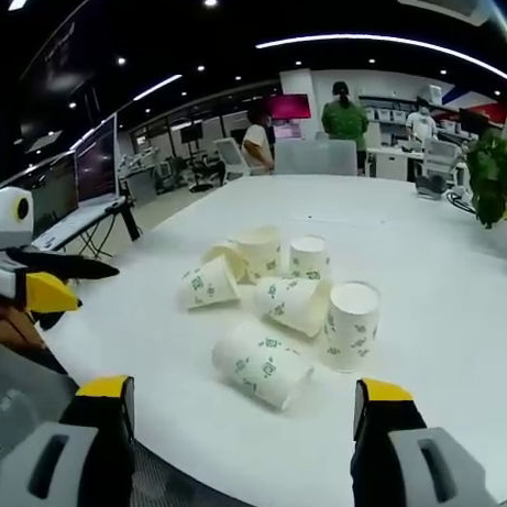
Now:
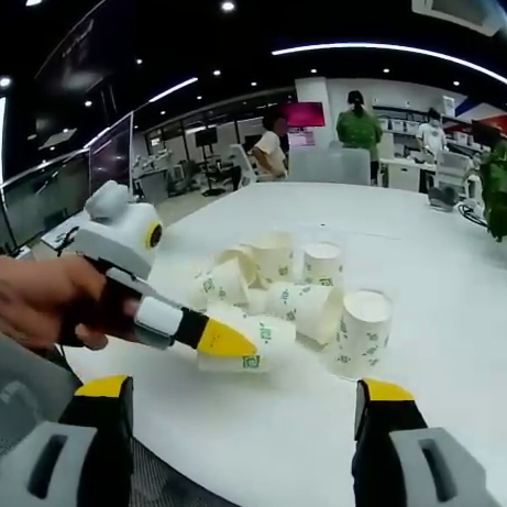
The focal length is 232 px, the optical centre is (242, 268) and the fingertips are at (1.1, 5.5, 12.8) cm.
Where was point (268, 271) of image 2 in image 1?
[257, 265]
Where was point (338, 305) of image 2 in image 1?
[325, 297]
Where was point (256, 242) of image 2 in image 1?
[242, 238]
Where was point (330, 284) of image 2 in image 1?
[317, 277]
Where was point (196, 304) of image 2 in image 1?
[186, 301]
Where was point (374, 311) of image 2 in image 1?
[361, 303]
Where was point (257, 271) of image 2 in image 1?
[246, 266]
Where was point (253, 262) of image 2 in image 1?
[241, 257]
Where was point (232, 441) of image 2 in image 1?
[229, 436]
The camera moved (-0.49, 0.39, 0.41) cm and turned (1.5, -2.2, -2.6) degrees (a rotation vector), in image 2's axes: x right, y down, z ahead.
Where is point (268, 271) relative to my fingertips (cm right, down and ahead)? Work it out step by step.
Match in image 1: (257, 265)
Lens distortion: small
Without the rotation = (257, 265) rotated by (-1.5, 2.2, 2.6) degrees = (266, 272)
Parallax in x = 266 - 268 = -2 px, too small to triangulate
Depth ≈ 36.8 cm
Right of the camera ≈ 4.2 cm
Down from the camera ≈ 0.3 cm
Offset = (right, down, depth) - fingertips = (4.2, 0.3, 36.8) - (1.1, 5.5, 12.8) = (3.1, -5.2, 24.0) cm
Would the fingertips close on that exact spot? no
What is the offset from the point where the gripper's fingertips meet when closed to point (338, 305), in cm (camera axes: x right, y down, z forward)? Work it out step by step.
Match in image 1: (325, 297)
Lens distortion: small
Without the rotation = (325, 297) rotated by (-1.5, 2.2, 2.6) degrees = (334, 308)
Parallax in x = 334 - 338 = -4 px, too small to triangulate
Depth ≈ 27.2 cm
Right of the camera ≈ 12.0 cm
Down from the camera ≈ 4.6 cm
Offset = (right, down, depth) - fingertips = (12.0, 4.6, 27.2) - (1.1, 5.5, 12.8) = (10.9, -0.9, 14.4) cm
Would the fingertips close on that exact spot? no
